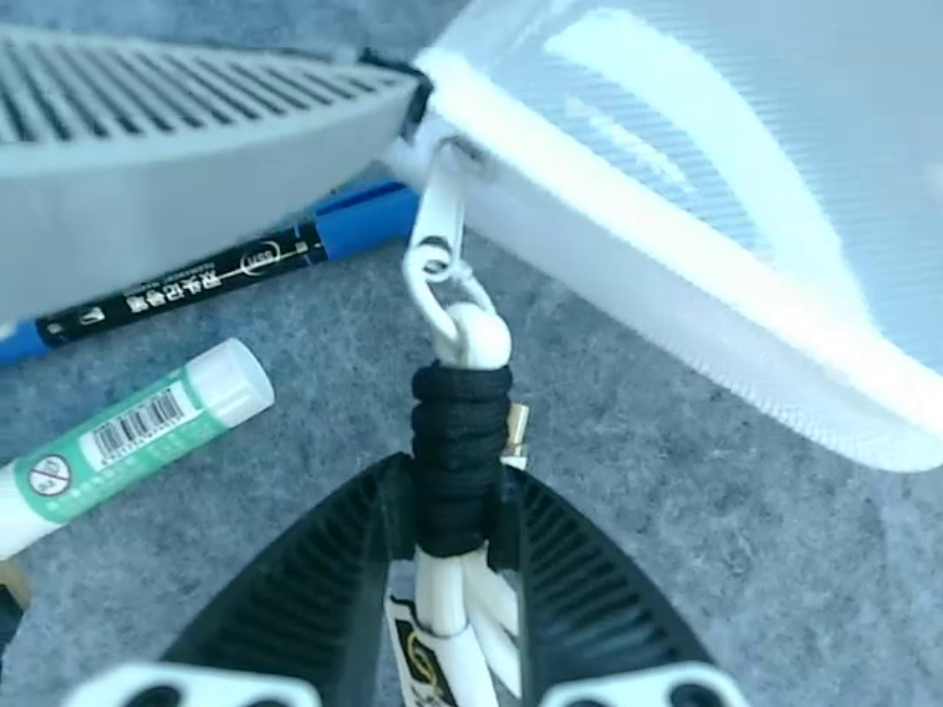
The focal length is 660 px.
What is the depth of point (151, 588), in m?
0.18
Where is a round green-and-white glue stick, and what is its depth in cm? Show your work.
Pixel: (134, 444)
Opposite edges: (101, 412), (139, 477)
Size in the image = √((139 − 101)² + (477 − 412)²) = 75 px
Physical size ≈ 1.8 cm
Depth = focal length × physical size / size in the image = 660 × 1.8 / 75 = 15.8 cm
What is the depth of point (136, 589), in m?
0.18
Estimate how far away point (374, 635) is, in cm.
9.7
